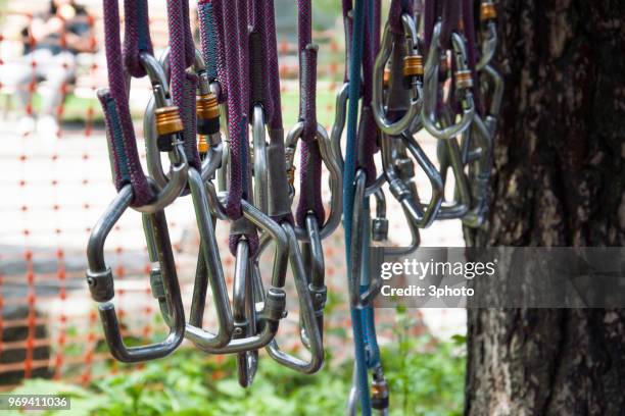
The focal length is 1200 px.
The depth at the metal carabiner at (x=107, y=291) is 75 cm.
The distance between the lens and the spot at (x=369, y=97) is 98 cm.
The estimated depth of the spot at (x=402, y=163) from the camera is 100 cm.
